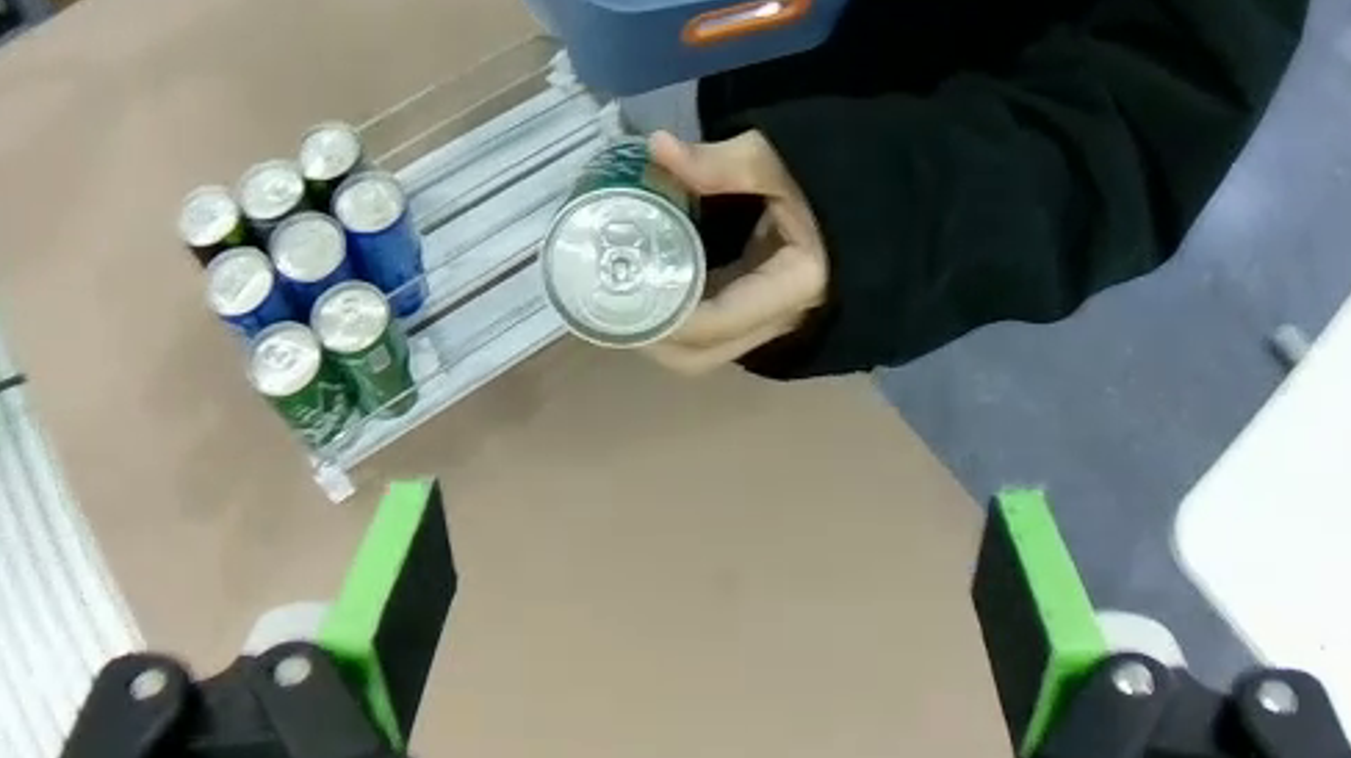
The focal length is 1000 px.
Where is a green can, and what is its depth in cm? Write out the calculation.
Pixel: (352, 316)
Endpoints: (336, 364), (400, 336)
Apparent size = √((400 - 336)² + (364 - 336)²) = 70 px
True size ≈ 4.7 cm
Depth = focal length · true size / apparent size = 1000 · 4.7 / 70 = 67.1 cm
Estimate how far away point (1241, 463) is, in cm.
77.3
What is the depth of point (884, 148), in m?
0.46
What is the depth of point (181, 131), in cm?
86.9
